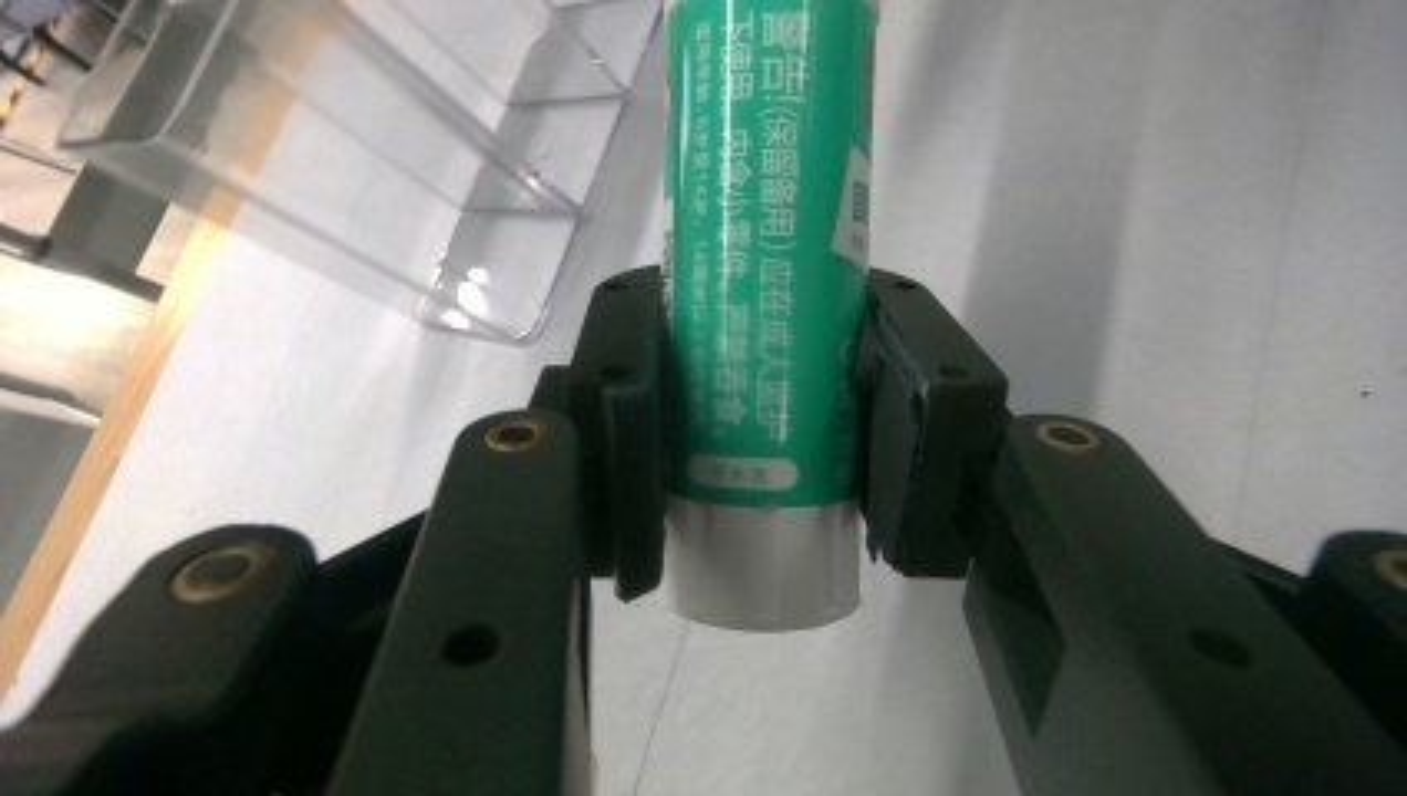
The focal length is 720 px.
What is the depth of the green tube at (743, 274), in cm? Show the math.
True size ≈ 2.5 cm
Opposite edges: (668, 273), (864, 276)
Apparent size = √((864 - 668)² + (276 - 273)²) = 196 px
Depth = focal length × true size / apparent size = 720 × 2.5 / 196 = 9.2 cm
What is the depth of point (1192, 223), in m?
0.134
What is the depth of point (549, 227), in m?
0.207
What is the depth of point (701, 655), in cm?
15.4
